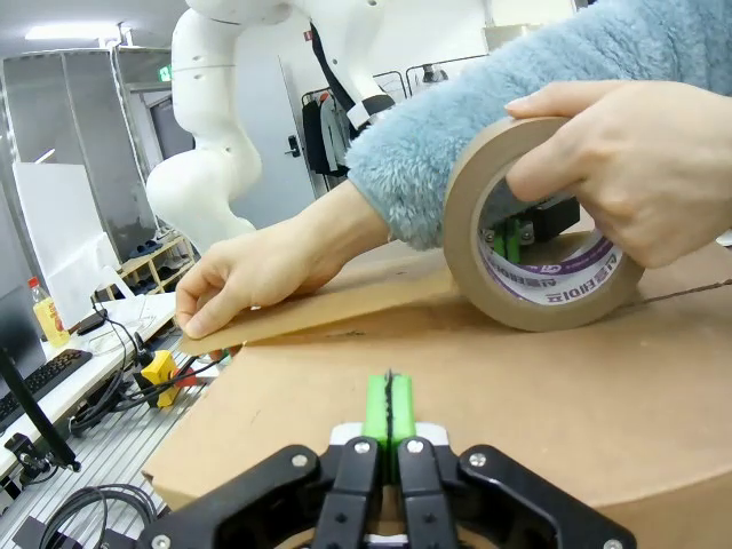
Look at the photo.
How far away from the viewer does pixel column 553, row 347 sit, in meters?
About 0.188 m

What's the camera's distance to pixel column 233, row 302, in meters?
About 0.280 m

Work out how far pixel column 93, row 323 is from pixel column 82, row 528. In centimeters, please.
About 71.3 cm

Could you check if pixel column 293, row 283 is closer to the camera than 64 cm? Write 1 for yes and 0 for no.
1

